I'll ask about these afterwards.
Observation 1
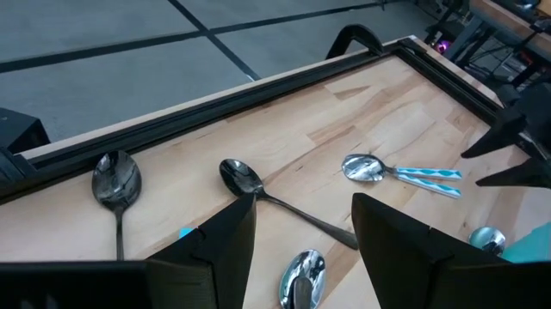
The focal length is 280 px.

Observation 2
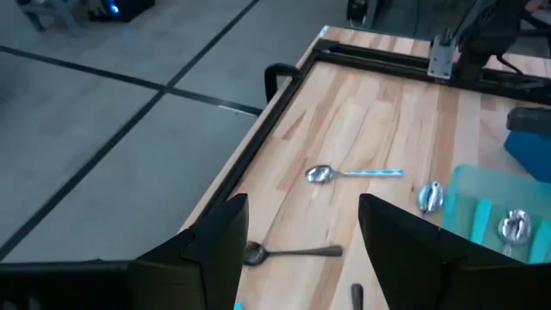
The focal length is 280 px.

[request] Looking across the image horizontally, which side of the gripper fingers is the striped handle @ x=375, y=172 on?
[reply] Right.
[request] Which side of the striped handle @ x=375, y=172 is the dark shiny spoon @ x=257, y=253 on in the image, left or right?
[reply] Left.
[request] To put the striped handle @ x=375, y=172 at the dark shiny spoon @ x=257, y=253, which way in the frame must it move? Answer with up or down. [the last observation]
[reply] Down.
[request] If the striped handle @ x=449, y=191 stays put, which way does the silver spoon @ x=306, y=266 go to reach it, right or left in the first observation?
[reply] Right.
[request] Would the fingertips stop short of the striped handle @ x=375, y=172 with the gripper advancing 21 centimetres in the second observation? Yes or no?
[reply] Yes.
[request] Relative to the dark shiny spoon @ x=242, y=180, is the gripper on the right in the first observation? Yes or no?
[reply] Yes.
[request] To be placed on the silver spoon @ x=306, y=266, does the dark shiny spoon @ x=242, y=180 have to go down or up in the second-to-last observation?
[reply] Down.
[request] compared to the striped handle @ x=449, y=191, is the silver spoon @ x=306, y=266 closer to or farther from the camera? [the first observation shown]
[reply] Closer.
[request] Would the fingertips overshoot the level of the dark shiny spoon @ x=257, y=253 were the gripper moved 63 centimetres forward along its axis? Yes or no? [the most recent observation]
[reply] Yes.
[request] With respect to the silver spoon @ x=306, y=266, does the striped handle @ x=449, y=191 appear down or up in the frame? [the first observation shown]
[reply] Up.
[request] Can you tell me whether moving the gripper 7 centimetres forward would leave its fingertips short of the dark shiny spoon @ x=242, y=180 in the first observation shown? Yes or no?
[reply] Yes.
